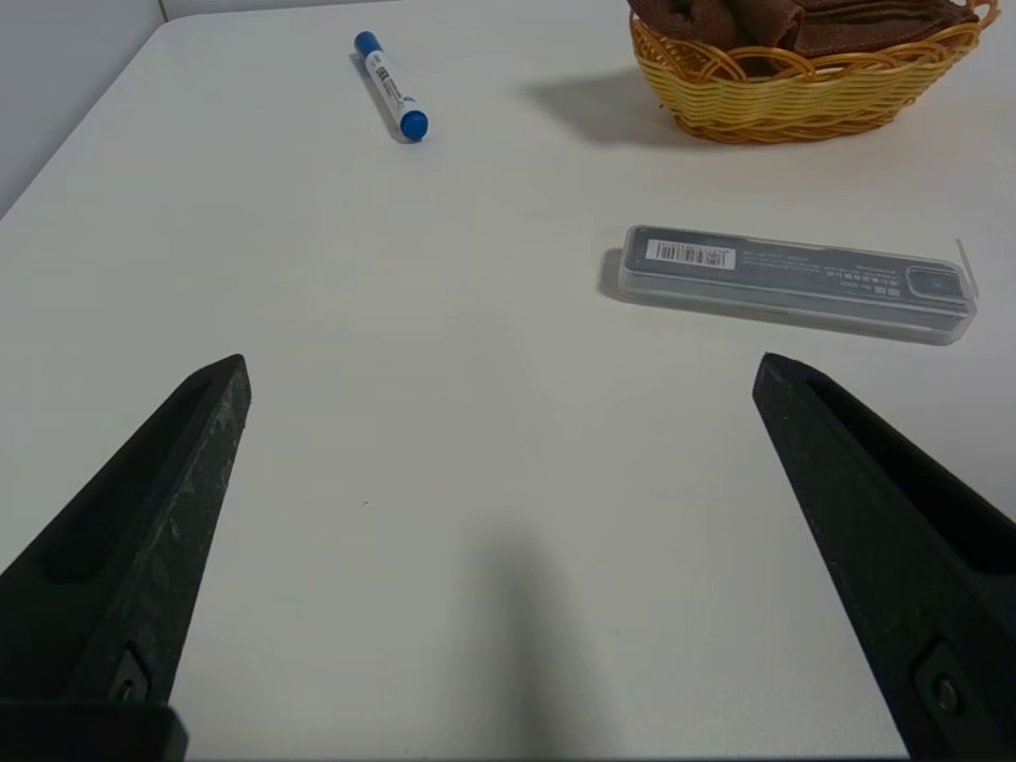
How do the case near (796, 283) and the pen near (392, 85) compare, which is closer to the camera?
The case
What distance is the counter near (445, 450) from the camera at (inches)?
Roughly 9.5 inches
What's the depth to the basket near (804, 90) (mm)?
Roughly 333 millimeters
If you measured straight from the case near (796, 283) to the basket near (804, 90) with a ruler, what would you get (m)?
Roughly 0.130 meters
